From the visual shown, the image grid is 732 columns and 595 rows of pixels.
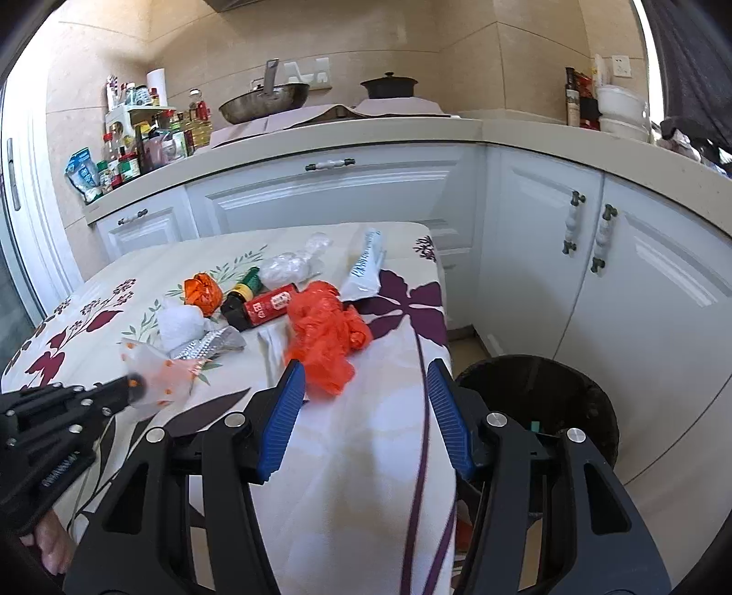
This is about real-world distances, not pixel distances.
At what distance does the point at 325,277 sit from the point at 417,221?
50.0 cm

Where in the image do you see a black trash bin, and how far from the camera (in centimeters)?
(540, 403), 38.7 centimeters

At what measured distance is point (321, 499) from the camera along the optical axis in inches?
4.48

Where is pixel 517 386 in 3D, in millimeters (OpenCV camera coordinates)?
(250, 153, 405)

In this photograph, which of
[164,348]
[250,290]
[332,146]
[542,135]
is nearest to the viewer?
[164,348]

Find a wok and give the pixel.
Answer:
[266, 103]

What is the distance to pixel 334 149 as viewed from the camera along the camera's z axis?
599mm

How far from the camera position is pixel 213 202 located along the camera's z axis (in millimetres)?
625

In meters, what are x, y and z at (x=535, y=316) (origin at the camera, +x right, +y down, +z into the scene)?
(0.395, 0.050, 0.581)

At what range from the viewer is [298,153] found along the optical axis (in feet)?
1.940

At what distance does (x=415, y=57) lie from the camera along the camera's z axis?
2.880 feet

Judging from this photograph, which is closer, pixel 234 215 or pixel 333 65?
pixel 234 215

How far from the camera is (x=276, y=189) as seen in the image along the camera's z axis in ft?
2.087

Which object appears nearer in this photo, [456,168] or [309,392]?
[309,392]

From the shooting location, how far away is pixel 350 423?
0.154m

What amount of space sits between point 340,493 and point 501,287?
2.408ft

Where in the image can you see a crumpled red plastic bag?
[325, 339]

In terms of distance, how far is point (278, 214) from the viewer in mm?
669

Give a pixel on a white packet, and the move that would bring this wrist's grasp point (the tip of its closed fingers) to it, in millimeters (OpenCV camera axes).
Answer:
(366, 270), offset (-2, -59, 123)

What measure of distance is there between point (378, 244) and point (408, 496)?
245mm

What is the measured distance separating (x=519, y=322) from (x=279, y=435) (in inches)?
27.96
